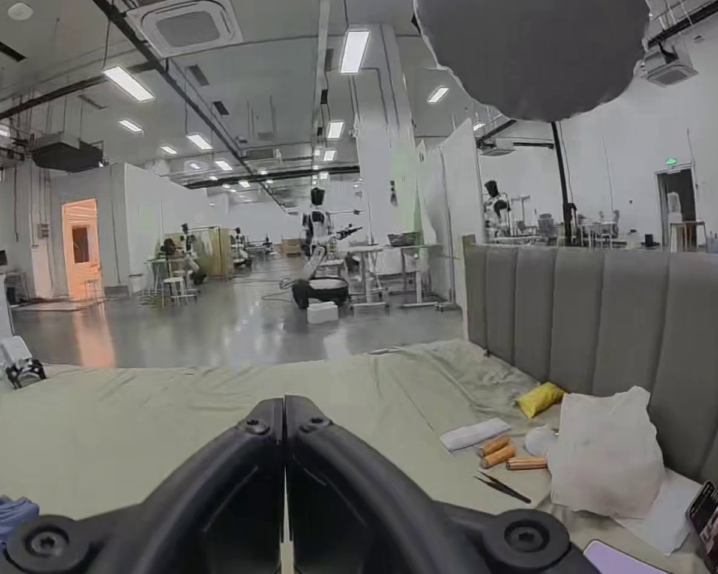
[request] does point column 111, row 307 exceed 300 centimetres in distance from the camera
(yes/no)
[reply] Yes.
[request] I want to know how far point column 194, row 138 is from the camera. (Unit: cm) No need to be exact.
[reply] 668 centimetres.
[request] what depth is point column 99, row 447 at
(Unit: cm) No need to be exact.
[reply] 56 centimetres.
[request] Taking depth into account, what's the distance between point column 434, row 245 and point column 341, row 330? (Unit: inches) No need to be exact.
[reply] 59 inches.
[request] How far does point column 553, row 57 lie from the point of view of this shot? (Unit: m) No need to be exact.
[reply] 0.86 metres.
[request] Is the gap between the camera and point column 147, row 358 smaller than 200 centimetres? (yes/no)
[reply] No.
